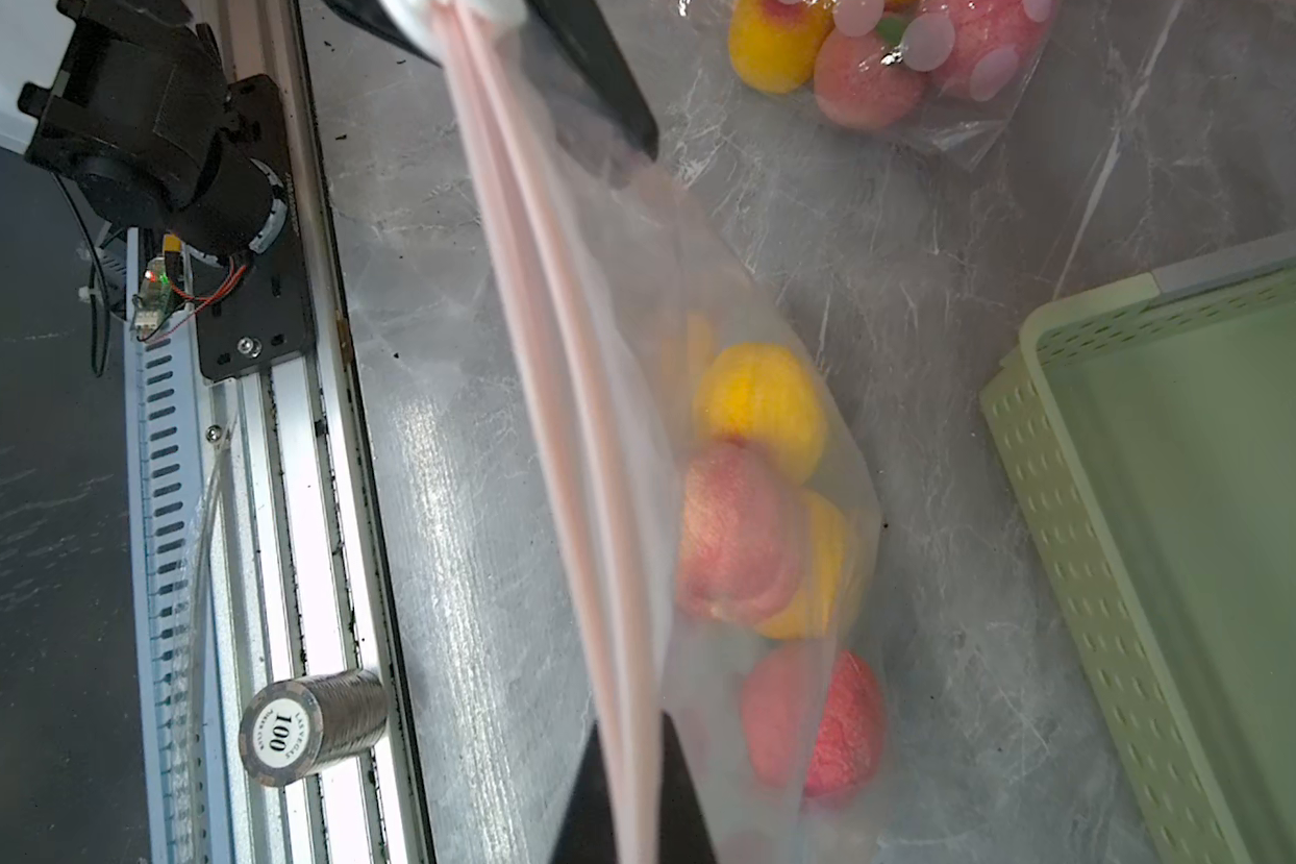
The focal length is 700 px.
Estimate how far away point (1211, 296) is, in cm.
33.0
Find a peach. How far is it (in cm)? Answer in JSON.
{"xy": [867, 85], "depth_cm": 38.2}
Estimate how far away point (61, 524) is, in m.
0.417
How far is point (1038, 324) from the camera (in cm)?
30.4
